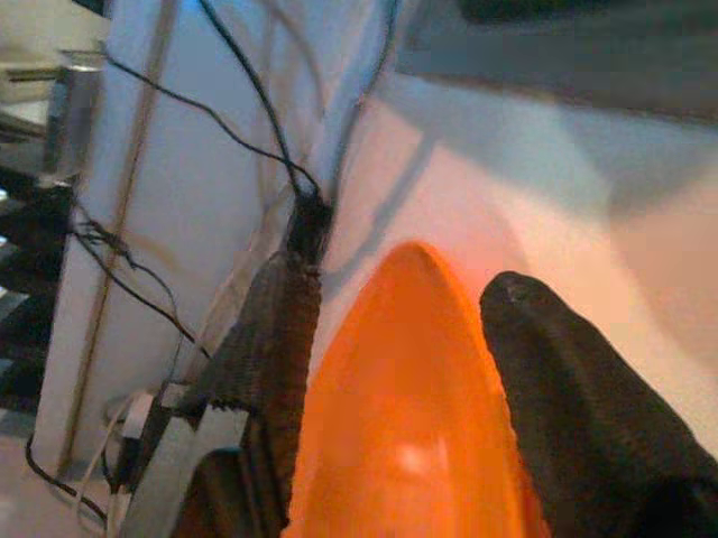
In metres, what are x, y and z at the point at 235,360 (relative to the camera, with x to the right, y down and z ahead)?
(-0.019, 0.013, 0.068)

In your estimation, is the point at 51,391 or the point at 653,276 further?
the point at 51,391

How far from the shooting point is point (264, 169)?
466 mm

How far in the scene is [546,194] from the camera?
0.158 meters

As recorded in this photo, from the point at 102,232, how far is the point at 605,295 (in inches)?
18.89

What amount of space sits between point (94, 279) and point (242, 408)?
1.686 ft

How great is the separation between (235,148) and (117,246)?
170mm

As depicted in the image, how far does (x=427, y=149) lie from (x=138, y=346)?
1.511ft

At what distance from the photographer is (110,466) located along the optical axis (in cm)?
58.6

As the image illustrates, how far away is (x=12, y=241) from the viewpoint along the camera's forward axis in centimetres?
52.2

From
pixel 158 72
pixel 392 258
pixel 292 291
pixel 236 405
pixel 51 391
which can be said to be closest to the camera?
pixel 236 405

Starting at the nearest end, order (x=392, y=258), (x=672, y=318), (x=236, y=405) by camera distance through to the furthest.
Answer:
(x=236, y=405)
(x=672, y=318)
(x=392, y=258)

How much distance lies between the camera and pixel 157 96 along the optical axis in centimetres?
42.1

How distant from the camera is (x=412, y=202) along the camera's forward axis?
27.4 centimetres

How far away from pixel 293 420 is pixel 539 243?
0.115 metres

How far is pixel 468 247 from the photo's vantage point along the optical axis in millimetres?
198

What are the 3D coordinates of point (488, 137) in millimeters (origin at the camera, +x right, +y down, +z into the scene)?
(58, -63, 206)

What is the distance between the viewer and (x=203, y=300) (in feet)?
1.740

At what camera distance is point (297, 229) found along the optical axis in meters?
0.459

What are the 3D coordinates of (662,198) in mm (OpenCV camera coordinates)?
(77, -20, 115)

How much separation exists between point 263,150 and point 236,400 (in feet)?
1.394

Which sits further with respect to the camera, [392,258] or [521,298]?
[392,258]

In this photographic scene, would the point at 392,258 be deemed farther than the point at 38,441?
No
